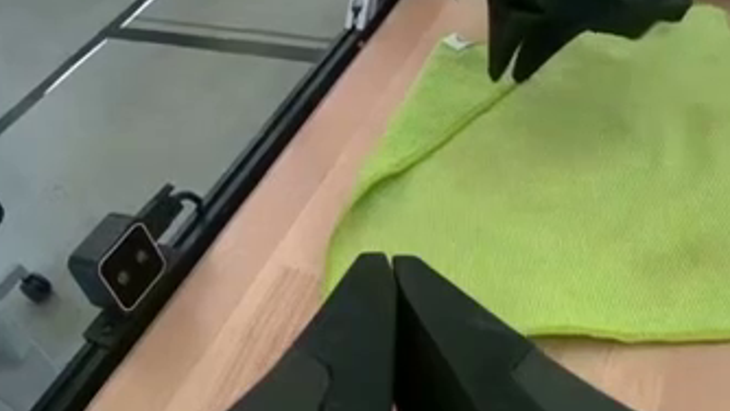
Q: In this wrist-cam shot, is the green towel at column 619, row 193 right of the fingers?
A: yes
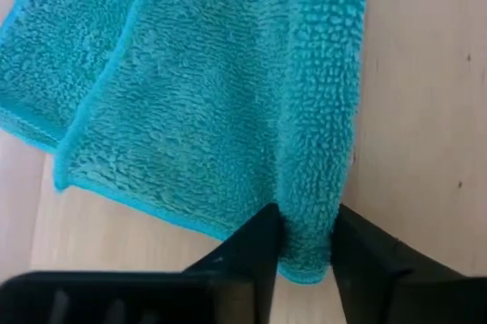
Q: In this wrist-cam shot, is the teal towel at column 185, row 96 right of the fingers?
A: no
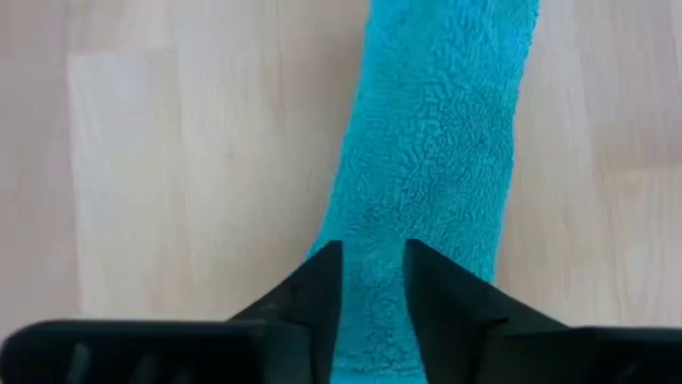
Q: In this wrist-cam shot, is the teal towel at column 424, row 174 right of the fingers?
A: yes
